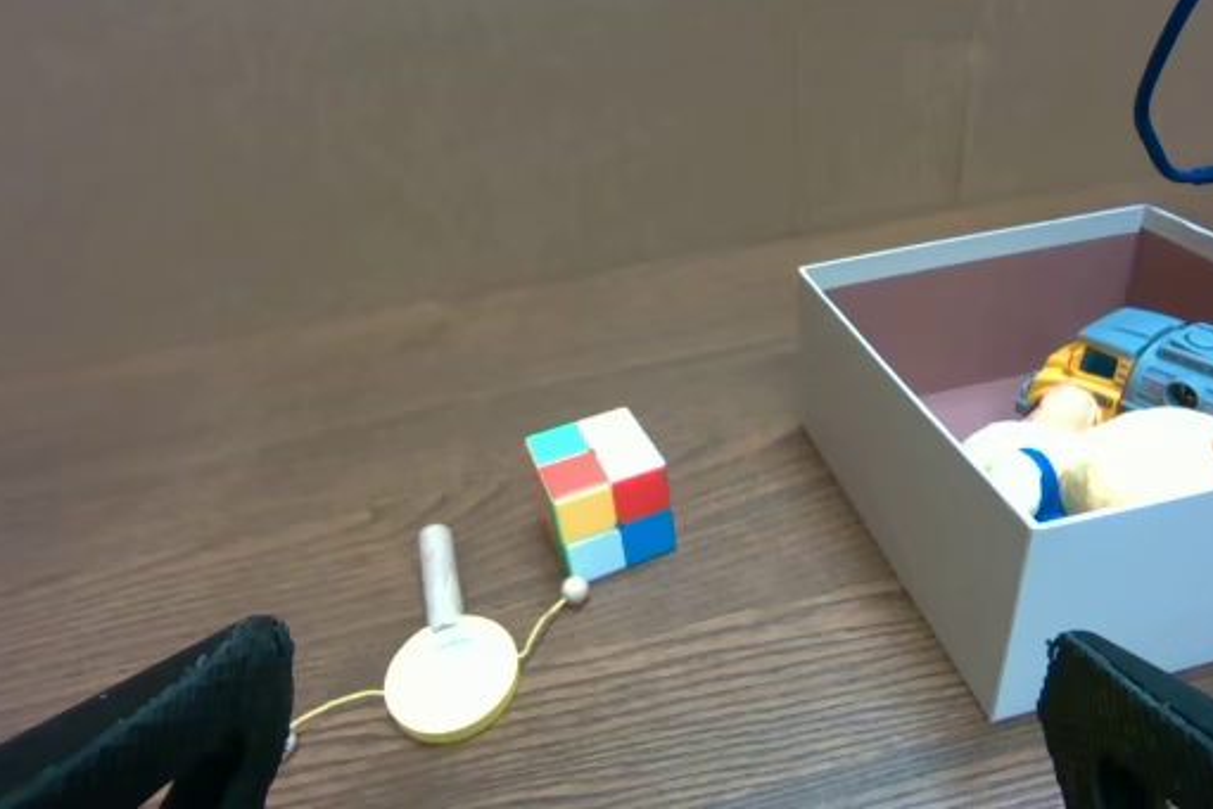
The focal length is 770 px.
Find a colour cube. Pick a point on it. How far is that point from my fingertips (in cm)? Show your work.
Where the fingertips would meet: pixel (664, 658), depth ≈ 9.5 cm
Colour cube: pixel (599, 463), depth ≈ 32.4 cm
Forward = object depth - fingertip depth = 32.4 - 9.5 = 22.9 cm
Right of the fingertips ≈ -3.0 cm
Down from the fingertips ≈ -0.1 cm
Total distance = √(forward² + right² + down²) = √(22.9² + (-3.0)² + (-0.1)²) = 23.1 cm
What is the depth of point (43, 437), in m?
0.48
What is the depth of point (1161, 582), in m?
0.24
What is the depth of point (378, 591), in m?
0.34
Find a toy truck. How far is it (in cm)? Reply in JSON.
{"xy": [1147, 359], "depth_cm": 32.3}
